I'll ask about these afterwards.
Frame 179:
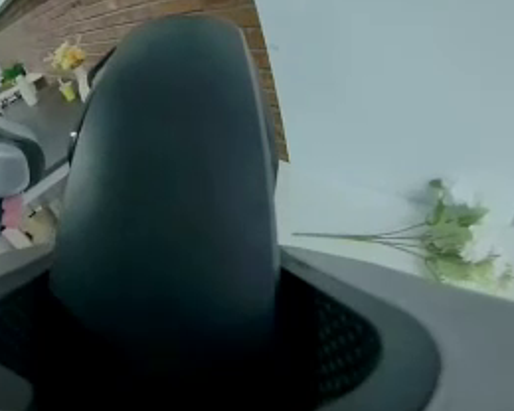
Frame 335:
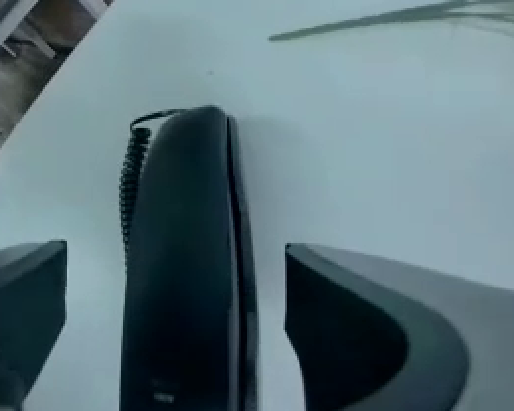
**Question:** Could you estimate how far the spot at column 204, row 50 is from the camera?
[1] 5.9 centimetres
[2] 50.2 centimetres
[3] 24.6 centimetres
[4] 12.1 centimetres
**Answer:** 3

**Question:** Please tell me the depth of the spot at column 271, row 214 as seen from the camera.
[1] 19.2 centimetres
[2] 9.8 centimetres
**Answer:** 1

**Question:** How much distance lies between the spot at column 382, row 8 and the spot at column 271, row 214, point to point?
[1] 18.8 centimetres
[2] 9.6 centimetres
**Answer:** 1

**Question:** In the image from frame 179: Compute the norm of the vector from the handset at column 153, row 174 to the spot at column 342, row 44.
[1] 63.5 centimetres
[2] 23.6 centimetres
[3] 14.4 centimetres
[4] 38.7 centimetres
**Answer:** 4

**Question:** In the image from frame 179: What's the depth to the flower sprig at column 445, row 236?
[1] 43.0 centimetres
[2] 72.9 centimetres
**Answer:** 1

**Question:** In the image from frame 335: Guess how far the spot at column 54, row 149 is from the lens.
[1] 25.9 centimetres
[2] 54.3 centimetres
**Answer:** 1

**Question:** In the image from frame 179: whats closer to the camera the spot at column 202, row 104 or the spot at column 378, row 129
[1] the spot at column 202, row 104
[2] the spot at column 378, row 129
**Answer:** 1

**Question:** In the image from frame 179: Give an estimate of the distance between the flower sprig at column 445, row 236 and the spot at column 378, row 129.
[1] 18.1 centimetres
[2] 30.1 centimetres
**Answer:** 1

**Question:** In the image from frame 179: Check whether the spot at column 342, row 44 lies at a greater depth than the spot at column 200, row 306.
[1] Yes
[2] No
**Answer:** 1

